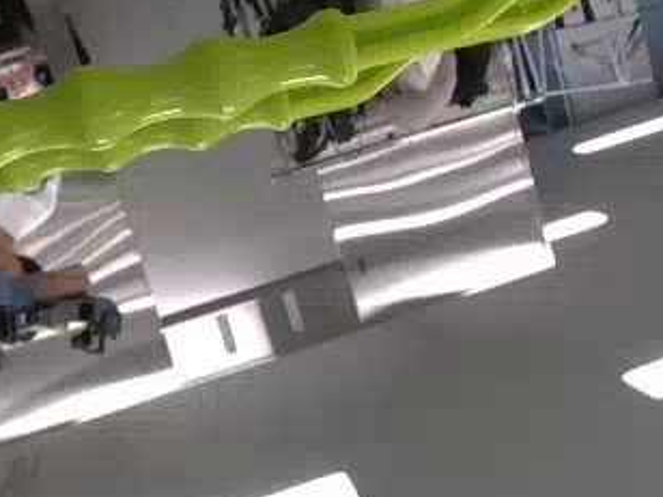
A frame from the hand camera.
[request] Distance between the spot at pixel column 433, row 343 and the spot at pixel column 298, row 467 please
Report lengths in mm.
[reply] Somewhere around 1215 mm.
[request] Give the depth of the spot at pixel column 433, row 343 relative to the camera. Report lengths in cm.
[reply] It's 442.5 cm away.
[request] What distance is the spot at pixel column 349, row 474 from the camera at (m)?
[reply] Roughly 3.319 m from the viewpoint.
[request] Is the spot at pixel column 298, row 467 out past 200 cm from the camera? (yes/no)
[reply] yes
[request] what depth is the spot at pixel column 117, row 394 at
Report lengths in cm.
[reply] 404.3 cm from the camera.
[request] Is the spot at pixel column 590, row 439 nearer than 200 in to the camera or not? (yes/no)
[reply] yes
